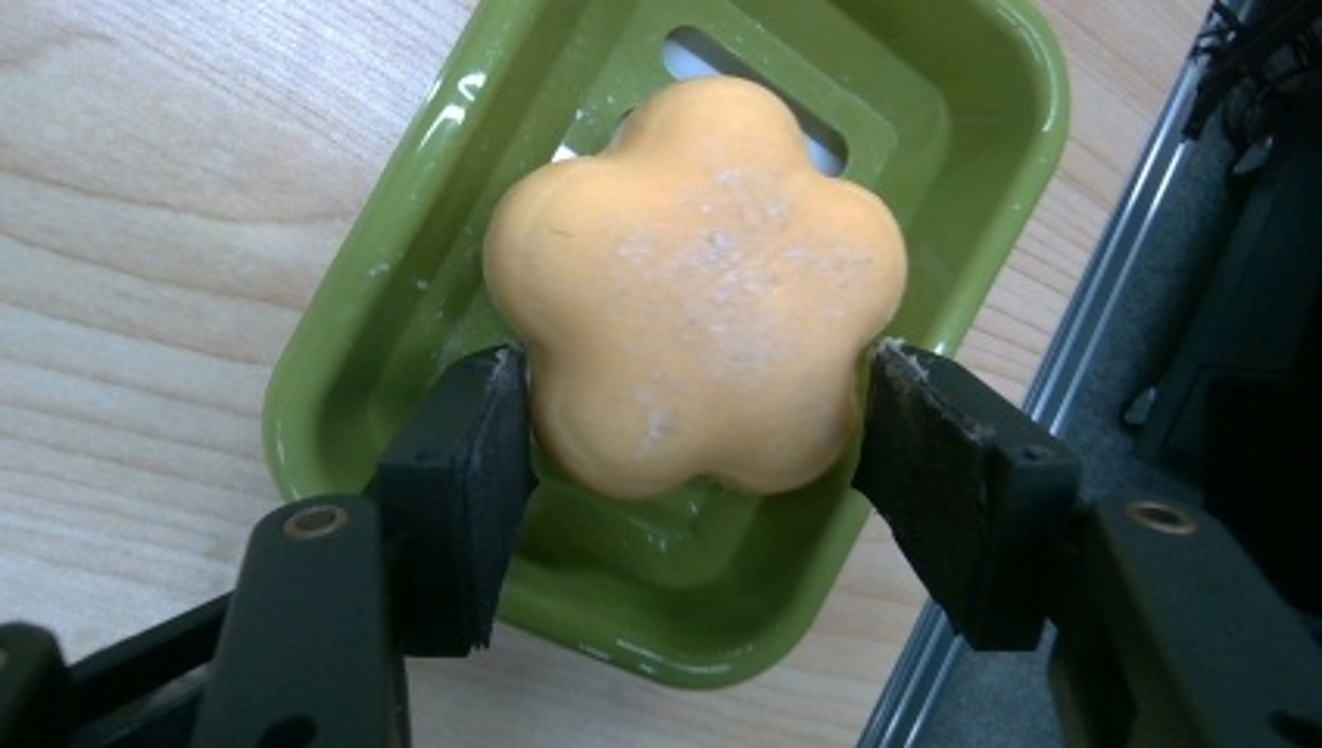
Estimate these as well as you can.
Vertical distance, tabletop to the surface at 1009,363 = 0.0 cm
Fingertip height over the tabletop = 2.9 cm
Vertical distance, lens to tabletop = 13.4 cm
